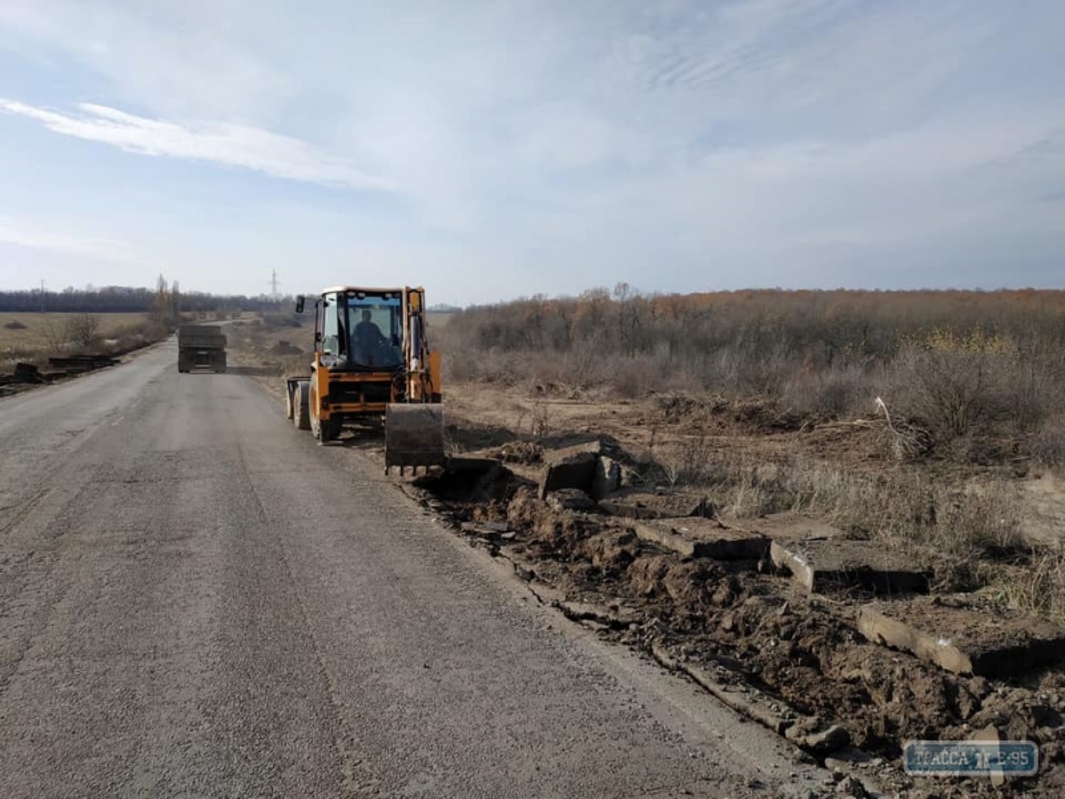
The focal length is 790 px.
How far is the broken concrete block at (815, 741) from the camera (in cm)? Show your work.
Edge pixels: (800, 748), (849, 733)
Real span ≈ 27.7 cm
Apparent span = √((849 - 800)² + (748 - 733)²) = 51 px
Depth = focal length · real span / apparent span = 790 · 27.7 / 51 = 429.1 cm
